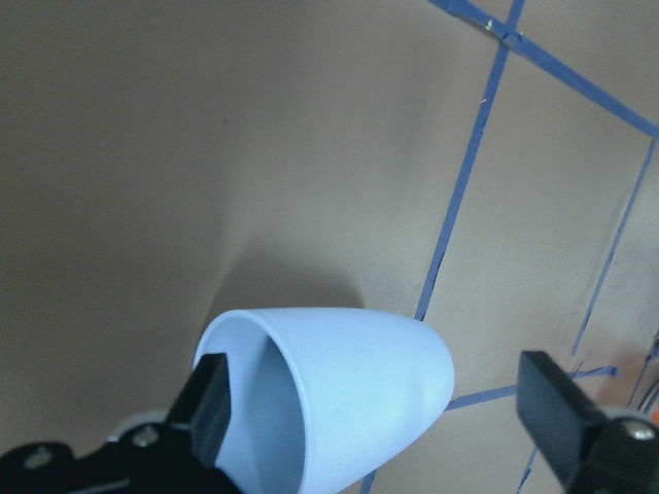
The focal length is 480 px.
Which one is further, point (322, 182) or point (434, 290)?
point (434, 290)

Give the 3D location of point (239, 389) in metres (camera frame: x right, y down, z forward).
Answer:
(-0.040, 0.061, 0.202)

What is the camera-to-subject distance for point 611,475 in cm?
9.2

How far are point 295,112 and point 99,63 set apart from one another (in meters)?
0.072

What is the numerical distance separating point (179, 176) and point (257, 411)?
0.107 m

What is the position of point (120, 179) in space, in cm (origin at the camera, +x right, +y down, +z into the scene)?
(-7.1, -2.2, 15.8)

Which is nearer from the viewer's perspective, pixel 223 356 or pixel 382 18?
pixel 223 356

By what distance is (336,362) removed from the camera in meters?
0.167

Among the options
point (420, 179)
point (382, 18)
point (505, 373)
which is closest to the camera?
point (382, 18)

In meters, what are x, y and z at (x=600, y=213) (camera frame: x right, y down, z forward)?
(0.209, -0.026, 0.373)

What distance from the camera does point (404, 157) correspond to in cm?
23.3

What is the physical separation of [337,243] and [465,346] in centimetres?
14.0

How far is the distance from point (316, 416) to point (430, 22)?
7.03 inches

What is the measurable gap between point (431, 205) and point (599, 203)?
190mm

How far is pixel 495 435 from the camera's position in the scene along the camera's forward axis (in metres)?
0.372

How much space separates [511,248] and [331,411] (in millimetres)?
199

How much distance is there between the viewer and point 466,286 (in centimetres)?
29.3

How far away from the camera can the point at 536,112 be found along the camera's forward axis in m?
0.284

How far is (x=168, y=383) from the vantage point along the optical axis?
19.1cm

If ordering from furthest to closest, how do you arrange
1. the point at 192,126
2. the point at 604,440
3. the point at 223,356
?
the point at 192,126 > the point at 223,356 > the point at 604,440

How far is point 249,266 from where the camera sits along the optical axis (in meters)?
0.197

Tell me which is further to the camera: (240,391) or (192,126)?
(240,391)

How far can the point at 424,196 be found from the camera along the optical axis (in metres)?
0.249
